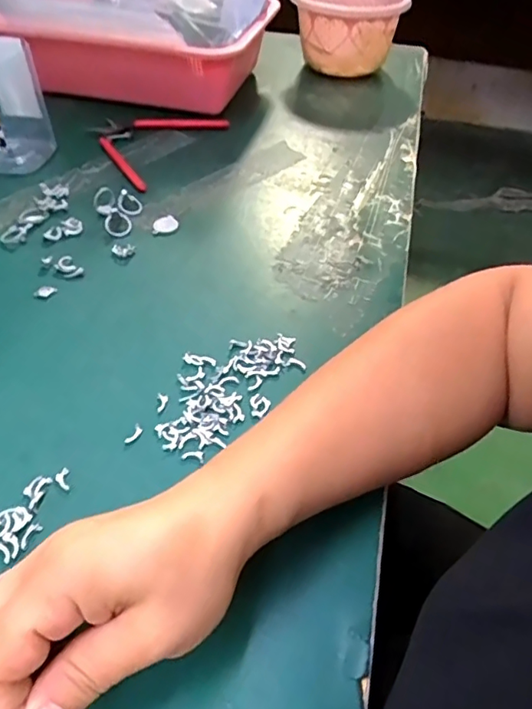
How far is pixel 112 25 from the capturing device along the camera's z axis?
0.526 metres

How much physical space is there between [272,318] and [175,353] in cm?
7.4

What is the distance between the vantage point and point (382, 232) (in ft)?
1.524

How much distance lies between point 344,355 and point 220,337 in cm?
10.8

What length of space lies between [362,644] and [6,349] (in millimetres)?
284

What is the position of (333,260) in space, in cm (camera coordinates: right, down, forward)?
(5.6, -7.7, 43.6)

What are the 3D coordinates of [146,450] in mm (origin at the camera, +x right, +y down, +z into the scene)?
(-69, 56, 313)

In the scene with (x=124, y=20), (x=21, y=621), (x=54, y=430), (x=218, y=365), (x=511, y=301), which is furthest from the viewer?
(x=124, y=20)

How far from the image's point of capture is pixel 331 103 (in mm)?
625

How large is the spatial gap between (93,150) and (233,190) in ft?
0.518

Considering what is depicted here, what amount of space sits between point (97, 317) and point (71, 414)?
0.088 meters

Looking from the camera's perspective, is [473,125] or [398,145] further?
[473,125]

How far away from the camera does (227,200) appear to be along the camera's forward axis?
498 millimetres

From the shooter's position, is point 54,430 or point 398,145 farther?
point 398,145

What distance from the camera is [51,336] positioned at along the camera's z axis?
0.370 meters

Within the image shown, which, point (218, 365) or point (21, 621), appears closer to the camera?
point (21, 621)

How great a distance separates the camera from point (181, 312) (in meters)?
0.395

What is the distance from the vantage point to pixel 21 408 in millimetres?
331

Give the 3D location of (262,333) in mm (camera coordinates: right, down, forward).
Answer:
(-2, -15, 376)

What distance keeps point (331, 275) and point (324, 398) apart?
0.590 ft

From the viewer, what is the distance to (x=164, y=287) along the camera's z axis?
417 millimetres

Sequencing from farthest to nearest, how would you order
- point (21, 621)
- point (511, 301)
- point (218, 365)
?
1. point (218, 365)
2. point (511, 301)
3. point (21, 621)

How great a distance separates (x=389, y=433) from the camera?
26.1 cm
